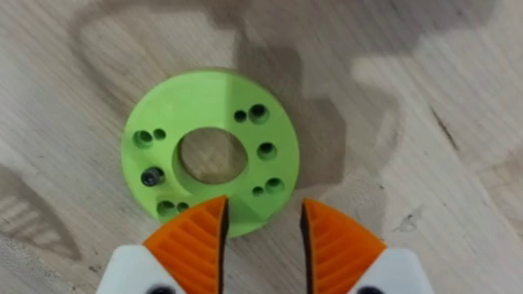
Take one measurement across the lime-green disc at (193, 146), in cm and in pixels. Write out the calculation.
Physical size: about 8.4 cm
Edges: (125, 131), (298, 169)
Size in pixels = sqrt((298 - 125)^2 + (169 - 131)^2) = 177 px
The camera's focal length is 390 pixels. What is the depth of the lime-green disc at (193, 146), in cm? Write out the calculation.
Distance from the camera = focal length * physical size / size in pixels = 390 * 8.4 / 177 = 18.5 cm
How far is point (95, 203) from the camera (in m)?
0.218
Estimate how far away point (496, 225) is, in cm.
23.5
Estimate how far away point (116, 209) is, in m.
0.221
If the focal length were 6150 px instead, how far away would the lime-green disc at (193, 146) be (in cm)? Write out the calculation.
Distance from the camera = focal length * physical size / size in pixels = 6150 * 8.4 / 177 = 291.9 cm
